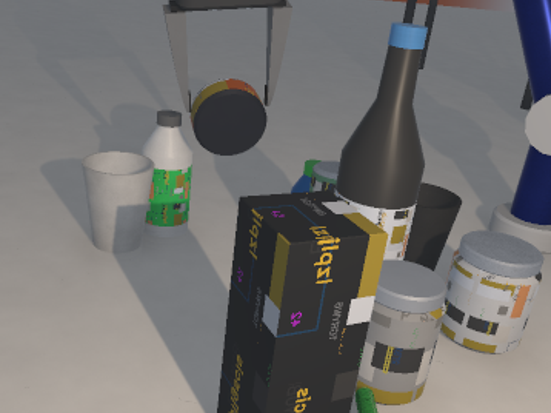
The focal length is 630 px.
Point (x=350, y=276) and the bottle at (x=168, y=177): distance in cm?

41.9cm.

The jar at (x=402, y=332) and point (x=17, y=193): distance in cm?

59.2cm.

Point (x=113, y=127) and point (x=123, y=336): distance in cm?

69.3cm.

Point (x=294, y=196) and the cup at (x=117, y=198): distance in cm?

33.3cm.

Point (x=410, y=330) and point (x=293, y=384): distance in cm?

14.1cm.

